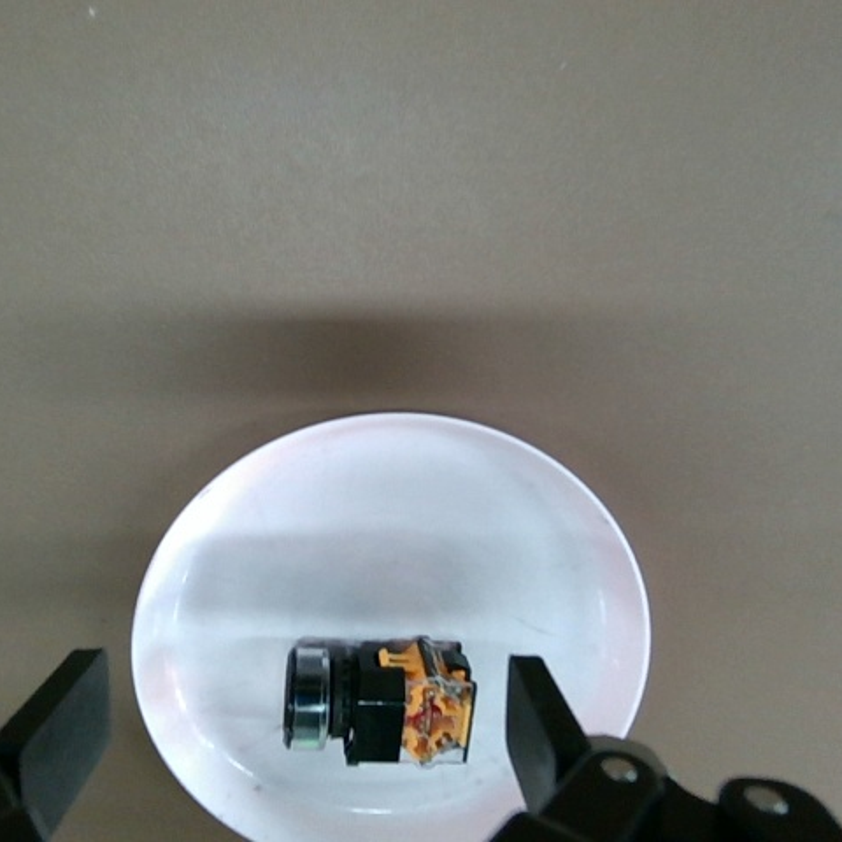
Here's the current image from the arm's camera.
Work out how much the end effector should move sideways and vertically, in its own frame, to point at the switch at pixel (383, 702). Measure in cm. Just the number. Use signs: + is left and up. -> [-2.0, -4.5]
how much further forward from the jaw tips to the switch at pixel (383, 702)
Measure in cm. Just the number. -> 6.6
